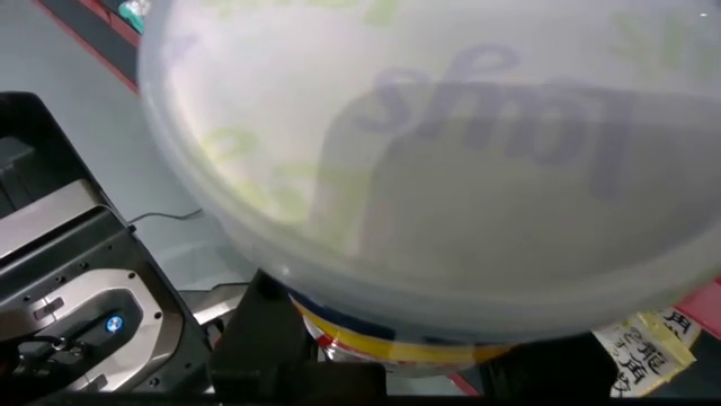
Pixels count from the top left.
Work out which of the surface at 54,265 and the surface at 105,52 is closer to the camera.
surface at 54,265

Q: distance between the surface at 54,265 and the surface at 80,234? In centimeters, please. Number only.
4.3

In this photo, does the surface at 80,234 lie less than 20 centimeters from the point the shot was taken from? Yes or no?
No.

